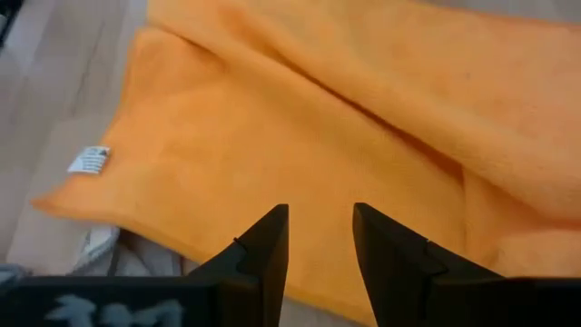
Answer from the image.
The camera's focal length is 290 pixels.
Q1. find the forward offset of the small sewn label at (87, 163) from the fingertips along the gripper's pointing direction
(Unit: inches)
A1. Approximately 3.5 in.

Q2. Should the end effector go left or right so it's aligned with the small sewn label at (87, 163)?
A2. Left for the small sewn label at (87, 163).

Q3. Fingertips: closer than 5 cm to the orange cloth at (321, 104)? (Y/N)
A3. N

